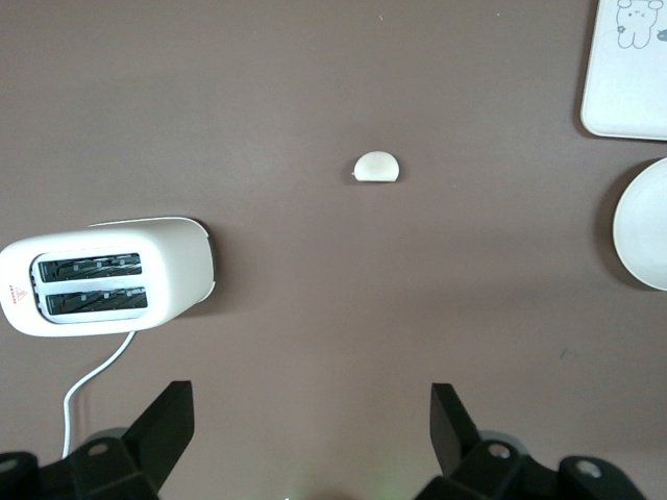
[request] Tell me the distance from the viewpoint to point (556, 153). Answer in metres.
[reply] 0.586
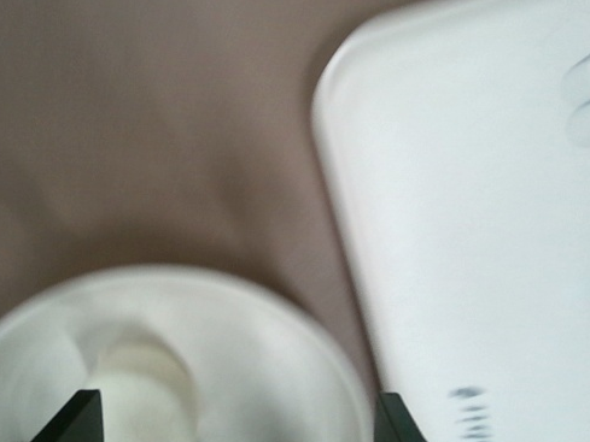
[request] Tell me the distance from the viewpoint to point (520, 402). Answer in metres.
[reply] 0.253
